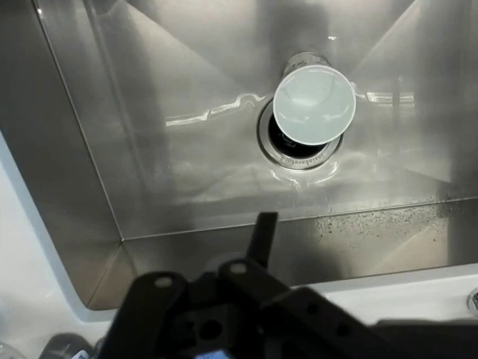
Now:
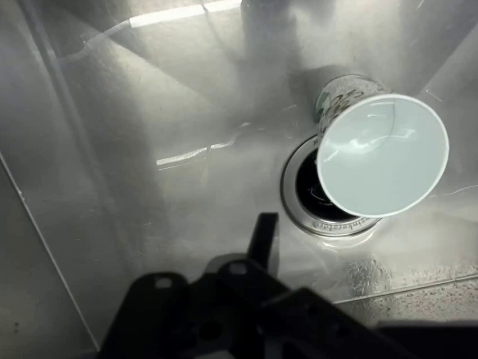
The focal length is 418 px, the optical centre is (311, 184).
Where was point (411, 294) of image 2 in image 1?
[349, 216]
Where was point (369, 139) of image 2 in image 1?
[309, 93]
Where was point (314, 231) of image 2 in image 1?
[280, 163]
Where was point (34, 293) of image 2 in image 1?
[83, 189]
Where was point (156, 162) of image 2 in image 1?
[170, 104]
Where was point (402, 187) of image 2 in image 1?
[330, 126]
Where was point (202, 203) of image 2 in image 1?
[201, 136]
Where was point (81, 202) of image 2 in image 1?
[116, 129]
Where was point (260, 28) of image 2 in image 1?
[247, 14]
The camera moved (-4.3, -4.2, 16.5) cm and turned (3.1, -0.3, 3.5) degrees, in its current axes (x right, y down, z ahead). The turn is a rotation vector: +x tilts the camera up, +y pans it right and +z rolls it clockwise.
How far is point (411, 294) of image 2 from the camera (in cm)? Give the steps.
Match in image 1: (349, 216)
Lens distortion: small
With the camera's turn undone = (349, 216) rotated by (-3.1, 0.3, -3.5) degrees = (354, 236)
Disparity in y = 236 - 294 = -58 px
Pixels from centre = 236 - 184 = 52 px
Depth = (focal length * move down - pixels from centre * move ahead) / disparity = (418 * (-4.2) - 52 * 16.5) / (-58) = (-1755.6 - 858) / (-58) = -2613.6 / (-58) = 45.1 cm
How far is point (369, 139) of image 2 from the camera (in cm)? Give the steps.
Match in image 1: (309, 93)
Lens distortion: small
With the camera's turn undone = (309, 93) rotated by (-3.1, 0.3, -3.5) degrees = (306, 117)
Disparity in x = 306 - 369 = -63 px
Pixels from centre = 306 - 311 = -5 px
Depth = (focal length * move right - pixels from centre * move ahead) / disparity = (418 * (-4.3) - (-5) * 16.5) / (-63) = (-1797.4 - (-82.5)) / (-63) = -1714.9 / (-63) = 27.2 cm
